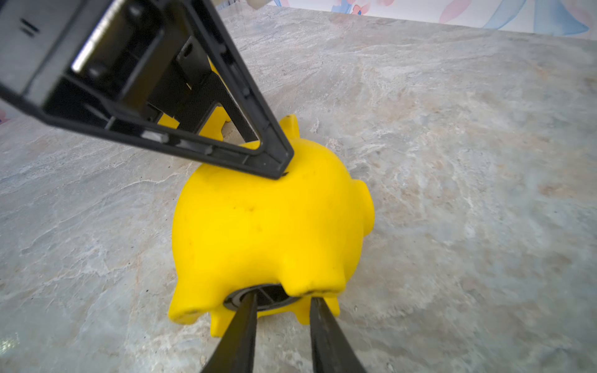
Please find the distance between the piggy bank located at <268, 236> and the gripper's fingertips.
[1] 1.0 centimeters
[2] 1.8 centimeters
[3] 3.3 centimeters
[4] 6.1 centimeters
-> 3
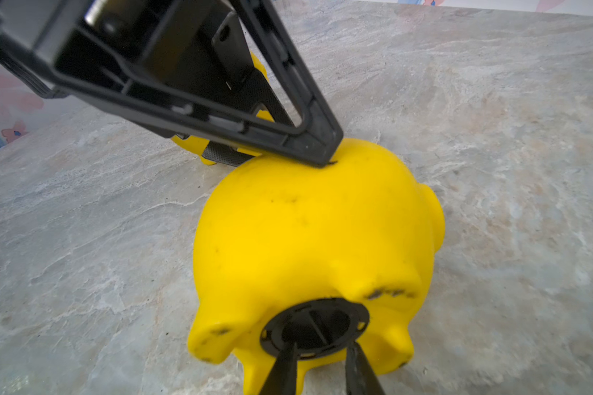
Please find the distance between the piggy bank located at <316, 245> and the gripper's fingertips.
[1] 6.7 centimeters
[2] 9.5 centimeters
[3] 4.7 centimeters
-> 3
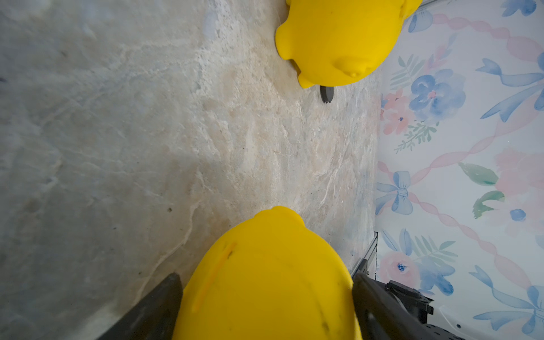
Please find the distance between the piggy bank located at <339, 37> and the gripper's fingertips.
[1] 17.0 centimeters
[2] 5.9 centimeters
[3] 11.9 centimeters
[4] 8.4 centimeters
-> 1
